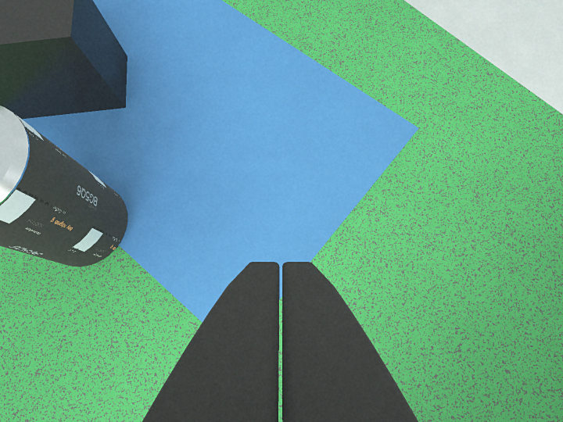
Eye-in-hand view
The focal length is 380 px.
[request] How much more distant than the can at pixel [54, 200] is the block at pixel [59, 59]?
[reply] about 2.4 inches
[request] In the actual world, the block at pixel [59, 59] is how far from the surface at [263, 252]?
[reply] about 7.8 inches
[request] the depth at the surface at [431, 43]?
[reply] about 13.2 inches
[request] Is the surface at [526, 53] nearer to the camera than the surface at [5, 181], or the other way round?
[reply] the surface at [5, 181]
[request] How far back from the lens is the surface at [263, 252]?
[reply] about 11.2 inches
[request] What's the camera's distance to the surface at [323, 6]?
[reply] about 13.9 inches
